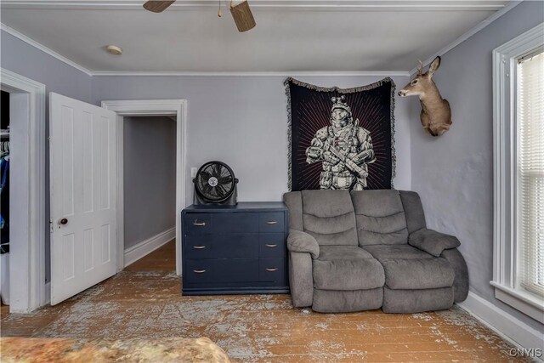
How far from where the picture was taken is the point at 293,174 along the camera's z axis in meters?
2.82

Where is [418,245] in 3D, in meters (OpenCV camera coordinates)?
(1.40, 0.61, 2.26)

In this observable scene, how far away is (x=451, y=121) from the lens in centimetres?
220

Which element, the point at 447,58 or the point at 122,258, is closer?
the point at 447,58

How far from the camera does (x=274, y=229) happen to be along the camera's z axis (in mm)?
2330

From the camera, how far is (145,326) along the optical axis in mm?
1853

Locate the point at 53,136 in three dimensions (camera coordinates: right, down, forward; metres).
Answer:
(-1.93, -0.40, 2.10)

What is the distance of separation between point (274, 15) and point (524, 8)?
1.70 metres

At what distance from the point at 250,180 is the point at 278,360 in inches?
70.0

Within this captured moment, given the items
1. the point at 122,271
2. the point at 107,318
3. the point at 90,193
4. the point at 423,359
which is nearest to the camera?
the point at 423,359

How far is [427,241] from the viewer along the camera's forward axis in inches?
85.8

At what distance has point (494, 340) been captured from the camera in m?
1.69

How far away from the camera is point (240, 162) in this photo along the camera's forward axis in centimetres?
284

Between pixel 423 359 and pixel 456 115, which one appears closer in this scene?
pixel 423 359

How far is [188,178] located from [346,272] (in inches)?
77.8

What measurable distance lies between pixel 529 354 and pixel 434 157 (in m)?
1.66

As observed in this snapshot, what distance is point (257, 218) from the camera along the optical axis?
7.61 feet

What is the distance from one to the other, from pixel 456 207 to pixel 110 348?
266 cm

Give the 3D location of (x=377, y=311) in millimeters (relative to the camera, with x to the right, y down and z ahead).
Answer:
(911, 1120, 2037)

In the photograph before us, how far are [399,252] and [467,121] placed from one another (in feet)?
4.26

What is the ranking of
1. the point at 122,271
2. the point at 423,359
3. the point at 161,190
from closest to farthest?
1. the point at 423,359
2. the point at 122,271
3. the point at 161,190

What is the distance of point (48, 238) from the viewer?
2.24 metres

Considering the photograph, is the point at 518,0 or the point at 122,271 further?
the point at 122,271
